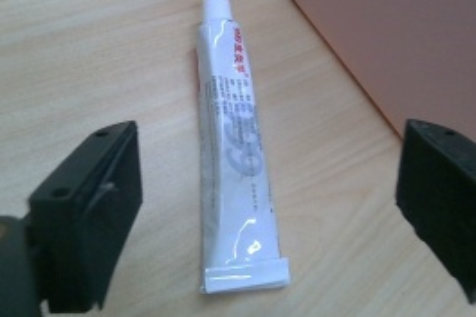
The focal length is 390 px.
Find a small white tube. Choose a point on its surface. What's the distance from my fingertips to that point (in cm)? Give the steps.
Where the fingertips would meet: at (266, 146), depth ≈ 11.4 cm
Small white tube: at (244, 263), depth ≈ 13.9 cm
Forward = object depth − fingertip depth = 13.9 − 11.4 = 2.5 cm
Right of the fingertips ≈ -0.5 cm
Down from the fingertips ≈ 4.4 cm
Straight-line distance = √(forward² + right² + down²) = √(2.5² + (-0.5)² + 4.4²) = 5.1 cm
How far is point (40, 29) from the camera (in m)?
0.17
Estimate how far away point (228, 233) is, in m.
0.14
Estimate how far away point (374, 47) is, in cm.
18.7
